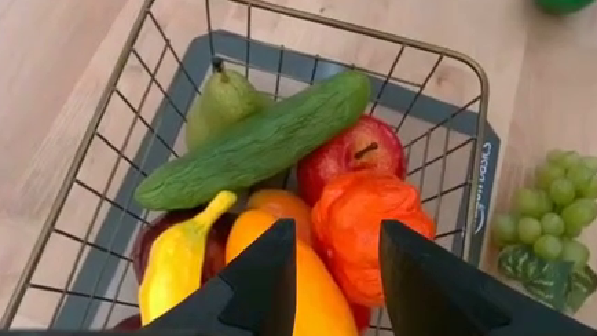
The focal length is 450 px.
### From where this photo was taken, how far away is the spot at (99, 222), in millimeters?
347 millimeters.

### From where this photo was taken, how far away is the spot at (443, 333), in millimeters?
70 millimeters.

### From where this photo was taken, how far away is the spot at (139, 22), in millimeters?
269 millimeters.

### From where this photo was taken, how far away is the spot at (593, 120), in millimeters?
418 millimeters.

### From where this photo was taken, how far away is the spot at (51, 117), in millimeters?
373 millimeters.

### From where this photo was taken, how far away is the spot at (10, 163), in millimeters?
357 millimeters.

